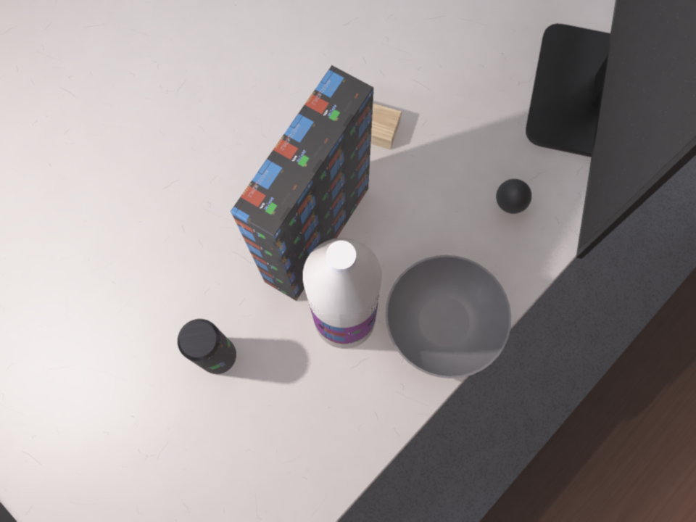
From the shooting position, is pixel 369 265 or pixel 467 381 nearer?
pixel 369 265

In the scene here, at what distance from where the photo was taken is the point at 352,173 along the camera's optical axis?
0.902 meters

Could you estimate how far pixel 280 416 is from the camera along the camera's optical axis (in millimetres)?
961

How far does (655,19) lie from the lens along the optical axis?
79.9 centimetres

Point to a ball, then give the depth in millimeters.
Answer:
(513, 196), 997 millimeters

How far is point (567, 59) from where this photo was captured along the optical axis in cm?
110.4

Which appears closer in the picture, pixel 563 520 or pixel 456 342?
pixel 456 342

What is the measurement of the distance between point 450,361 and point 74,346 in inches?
20.92

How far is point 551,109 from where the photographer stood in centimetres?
108.0

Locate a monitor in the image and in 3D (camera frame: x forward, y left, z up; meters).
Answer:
(629,106), at (0.826, -0.333, 0.183)

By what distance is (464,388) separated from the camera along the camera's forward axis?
1.719m

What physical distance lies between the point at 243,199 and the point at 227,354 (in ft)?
0.870

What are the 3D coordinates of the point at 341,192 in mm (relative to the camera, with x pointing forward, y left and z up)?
(902, 8, 89)

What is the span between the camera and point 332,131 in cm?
75.6

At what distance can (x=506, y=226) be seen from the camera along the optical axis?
103.6cm

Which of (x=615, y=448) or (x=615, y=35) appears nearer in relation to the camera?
(x=615, y=35)

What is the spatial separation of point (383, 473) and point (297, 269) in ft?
3.019

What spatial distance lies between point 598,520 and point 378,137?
631 millimetres

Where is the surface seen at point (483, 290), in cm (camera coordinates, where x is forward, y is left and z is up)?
(98.5, -19.1, -4.1)
